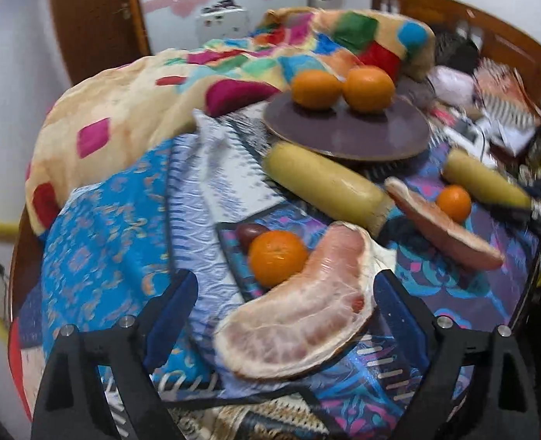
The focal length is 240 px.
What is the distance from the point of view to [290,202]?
0.20 meters

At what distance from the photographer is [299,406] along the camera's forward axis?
0.10 meters

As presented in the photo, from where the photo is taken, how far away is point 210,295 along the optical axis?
0.479ft

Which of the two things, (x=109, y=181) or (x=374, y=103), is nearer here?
(x=109, y=181)

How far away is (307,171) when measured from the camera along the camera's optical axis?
0.564 feet

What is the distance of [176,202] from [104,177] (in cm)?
30.6

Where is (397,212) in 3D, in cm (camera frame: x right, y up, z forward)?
(10.3, 0.5, 17.4)

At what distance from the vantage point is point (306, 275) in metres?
0.12

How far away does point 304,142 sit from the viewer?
214 mm

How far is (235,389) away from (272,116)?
25.7 cm

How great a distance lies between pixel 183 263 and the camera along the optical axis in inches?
6.34

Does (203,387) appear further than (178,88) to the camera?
No

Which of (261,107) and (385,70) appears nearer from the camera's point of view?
(261,107)

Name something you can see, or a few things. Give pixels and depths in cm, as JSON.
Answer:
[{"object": "dark red fruit", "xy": [248, 234], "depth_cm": 16.5}, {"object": "peeled pink pomelo wedge", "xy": [305, 329], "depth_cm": 11.2}]

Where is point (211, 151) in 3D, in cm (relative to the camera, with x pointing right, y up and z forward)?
(-5.8, 6.6, 22.1)

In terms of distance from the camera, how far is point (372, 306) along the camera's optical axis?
115mm

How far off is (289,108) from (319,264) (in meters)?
0.22

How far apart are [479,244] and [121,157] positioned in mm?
514
